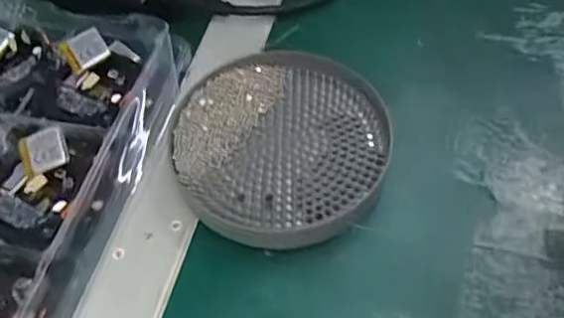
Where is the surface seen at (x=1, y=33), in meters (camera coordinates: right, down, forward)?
(-0.166, -0.075, 0.331)

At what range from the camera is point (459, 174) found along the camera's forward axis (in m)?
0.29

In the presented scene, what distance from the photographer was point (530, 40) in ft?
1.12

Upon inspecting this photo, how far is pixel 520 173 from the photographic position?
0.942 ft

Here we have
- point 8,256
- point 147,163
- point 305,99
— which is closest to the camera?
point 8,256

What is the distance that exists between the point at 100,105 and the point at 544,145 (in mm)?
238

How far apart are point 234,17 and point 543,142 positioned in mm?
199

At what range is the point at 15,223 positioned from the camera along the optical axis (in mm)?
263

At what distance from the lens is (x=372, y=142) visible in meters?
0.29

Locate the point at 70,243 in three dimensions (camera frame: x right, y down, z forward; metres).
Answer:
(-0.100, 0.040, 0.264)

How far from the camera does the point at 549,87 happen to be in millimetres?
319

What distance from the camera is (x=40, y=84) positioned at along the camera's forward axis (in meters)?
0.31

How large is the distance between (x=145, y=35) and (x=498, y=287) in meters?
0.24

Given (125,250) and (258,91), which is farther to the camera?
(258,91)

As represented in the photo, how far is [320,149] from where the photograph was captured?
0.29 m

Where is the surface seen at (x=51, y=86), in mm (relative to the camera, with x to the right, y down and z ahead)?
(-129, -40, 312)

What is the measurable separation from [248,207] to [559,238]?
0.15 m

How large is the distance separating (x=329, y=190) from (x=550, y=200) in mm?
111

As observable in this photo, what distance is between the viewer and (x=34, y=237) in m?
0.26

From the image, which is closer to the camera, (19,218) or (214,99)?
(19,218)

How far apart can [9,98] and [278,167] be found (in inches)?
6.15

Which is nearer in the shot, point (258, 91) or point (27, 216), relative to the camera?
point (27, 216)

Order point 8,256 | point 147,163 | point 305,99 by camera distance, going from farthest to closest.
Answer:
1. point 305,99
2. point 147,163
3. point 8,256
